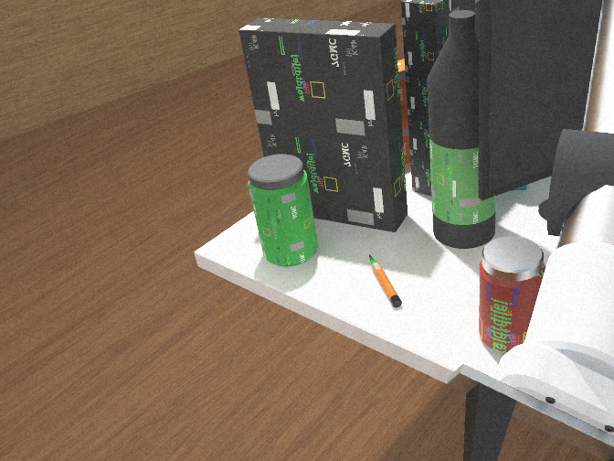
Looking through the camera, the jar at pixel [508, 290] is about 69.6 centimeters away.
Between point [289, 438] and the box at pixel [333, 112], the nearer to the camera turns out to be the box at pixel [333, 112].
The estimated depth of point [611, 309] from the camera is 36.4 centimeters.
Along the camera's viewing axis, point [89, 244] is 262.8 centimeters out.
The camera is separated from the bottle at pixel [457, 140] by 83.4 centimeters.
